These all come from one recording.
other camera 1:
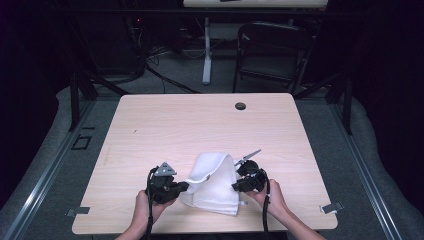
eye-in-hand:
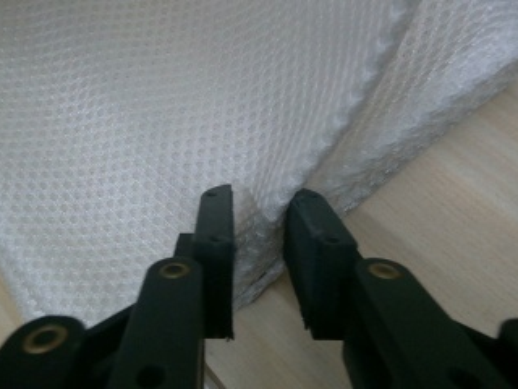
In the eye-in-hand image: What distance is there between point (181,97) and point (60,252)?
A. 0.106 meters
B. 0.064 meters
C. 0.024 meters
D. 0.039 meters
B
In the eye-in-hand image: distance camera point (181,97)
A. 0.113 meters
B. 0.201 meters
A
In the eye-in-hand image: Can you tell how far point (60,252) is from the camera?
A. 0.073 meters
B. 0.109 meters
B
